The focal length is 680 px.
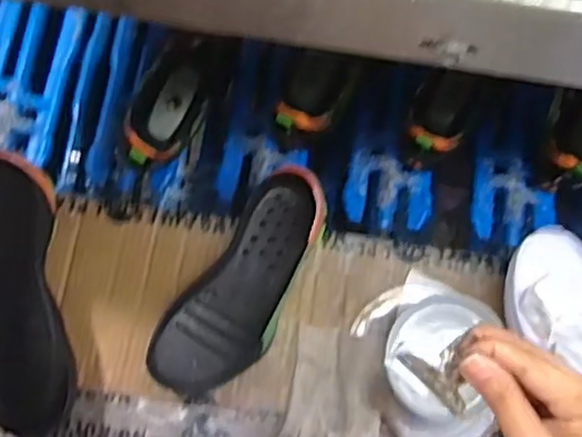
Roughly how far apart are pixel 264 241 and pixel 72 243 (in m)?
0.188

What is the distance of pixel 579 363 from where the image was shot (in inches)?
23.28

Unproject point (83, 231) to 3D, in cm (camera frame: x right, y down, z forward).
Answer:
(-20.3, 1.3, 67.6)

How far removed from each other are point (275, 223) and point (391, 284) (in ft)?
0.427

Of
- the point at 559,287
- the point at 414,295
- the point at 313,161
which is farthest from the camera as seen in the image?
the point at 313,161

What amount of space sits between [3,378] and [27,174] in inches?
6.96

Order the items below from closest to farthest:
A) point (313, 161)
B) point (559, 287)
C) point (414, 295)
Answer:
point (559, 287) < point (414, 295) < point (313, 161)

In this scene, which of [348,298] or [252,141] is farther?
[252,141]

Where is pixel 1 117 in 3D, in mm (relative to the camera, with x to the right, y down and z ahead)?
(-315, -111, 758)

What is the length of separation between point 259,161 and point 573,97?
338 millimetres

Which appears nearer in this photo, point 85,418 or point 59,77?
point 85,418

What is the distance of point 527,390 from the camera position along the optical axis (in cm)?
34.9

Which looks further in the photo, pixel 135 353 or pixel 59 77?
pixel 59 77

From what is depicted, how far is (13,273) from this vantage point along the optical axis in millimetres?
595

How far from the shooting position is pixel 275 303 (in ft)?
2.085

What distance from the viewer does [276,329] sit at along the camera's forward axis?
0.653 m

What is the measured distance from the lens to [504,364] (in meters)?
0.354

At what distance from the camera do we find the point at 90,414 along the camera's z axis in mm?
637

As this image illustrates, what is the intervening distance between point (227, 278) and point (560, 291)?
30.8 centimetres

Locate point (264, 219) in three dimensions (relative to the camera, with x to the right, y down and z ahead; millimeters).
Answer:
(-25, 1, 656)

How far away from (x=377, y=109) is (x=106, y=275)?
1.105 feet

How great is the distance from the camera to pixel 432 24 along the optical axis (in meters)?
0.370

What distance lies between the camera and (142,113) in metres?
0.648
